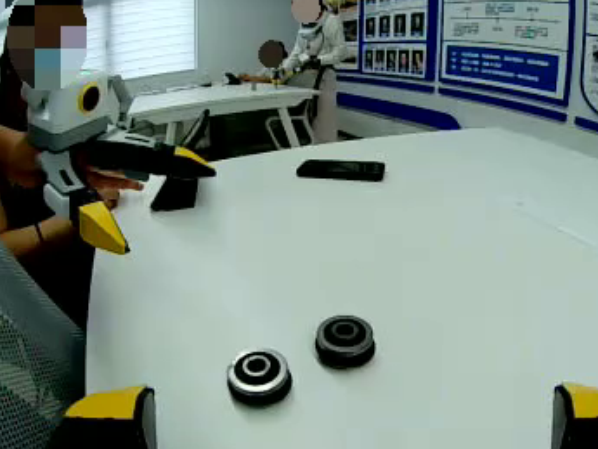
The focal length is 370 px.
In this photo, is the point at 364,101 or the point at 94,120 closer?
the point at 94,120

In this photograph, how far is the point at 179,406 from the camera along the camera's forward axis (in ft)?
0.73

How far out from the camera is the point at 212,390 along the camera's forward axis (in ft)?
0.78

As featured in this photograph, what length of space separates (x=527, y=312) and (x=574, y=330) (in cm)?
5.0

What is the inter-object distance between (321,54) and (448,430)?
2463 millimetres

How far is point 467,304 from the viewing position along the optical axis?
306 mm

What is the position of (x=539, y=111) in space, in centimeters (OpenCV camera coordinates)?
(153.6, -74.2, 192.2)

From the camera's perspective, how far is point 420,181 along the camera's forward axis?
61.4 centimetres

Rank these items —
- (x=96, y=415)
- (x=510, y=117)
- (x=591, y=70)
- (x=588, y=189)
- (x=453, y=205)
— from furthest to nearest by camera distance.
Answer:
(x=510, y=117) → (x=591, y=70) → (x=588, y=189) → (x=453, y=205) → (x=96, y=415)

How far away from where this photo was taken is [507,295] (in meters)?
0.31

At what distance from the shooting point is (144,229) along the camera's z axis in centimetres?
48.0

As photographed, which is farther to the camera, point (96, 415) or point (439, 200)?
point (439, 200)

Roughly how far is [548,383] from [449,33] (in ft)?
9.45

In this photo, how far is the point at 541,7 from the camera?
163.2cm

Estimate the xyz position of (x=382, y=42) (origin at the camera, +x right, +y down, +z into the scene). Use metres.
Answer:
(0.745, -1.740, 3.126)

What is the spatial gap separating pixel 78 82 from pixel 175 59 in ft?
13.58

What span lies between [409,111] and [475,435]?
3230 millimetres

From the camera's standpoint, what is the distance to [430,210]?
50.0 centimetres

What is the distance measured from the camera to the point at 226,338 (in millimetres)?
288

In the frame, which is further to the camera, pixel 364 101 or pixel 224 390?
pixel 364 101

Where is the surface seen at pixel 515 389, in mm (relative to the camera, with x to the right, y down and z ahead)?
(150, 121, 210)

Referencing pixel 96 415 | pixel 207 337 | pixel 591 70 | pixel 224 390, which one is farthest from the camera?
pixel 591 70

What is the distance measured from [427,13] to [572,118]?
1513 millimetres
